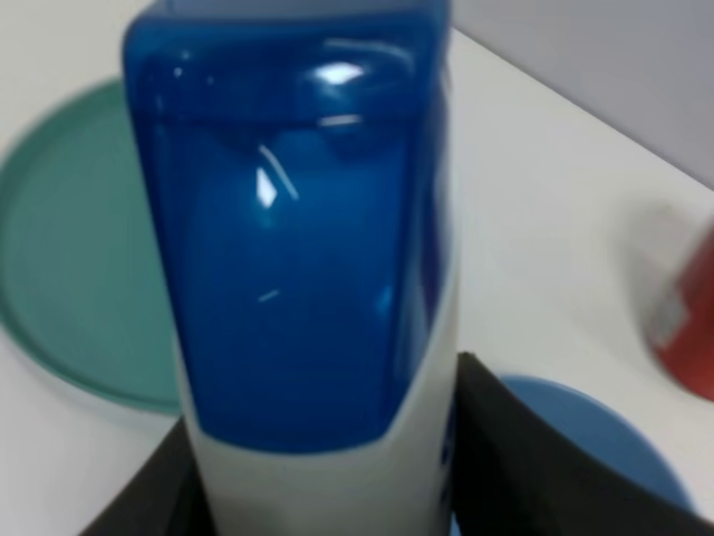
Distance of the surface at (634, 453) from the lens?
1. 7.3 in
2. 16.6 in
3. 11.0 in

3.

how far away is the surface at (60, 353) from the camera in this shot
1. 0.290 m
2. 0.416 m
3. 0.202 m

1.

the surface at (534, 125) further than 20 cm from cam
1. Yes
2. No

1.

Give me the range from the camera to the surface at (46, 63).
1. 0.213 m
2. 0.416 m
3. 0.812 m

2.

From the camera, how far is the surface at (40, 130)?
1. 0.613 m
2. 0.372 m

2.

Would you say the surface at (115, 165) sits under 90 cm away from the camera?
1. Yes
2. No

1.

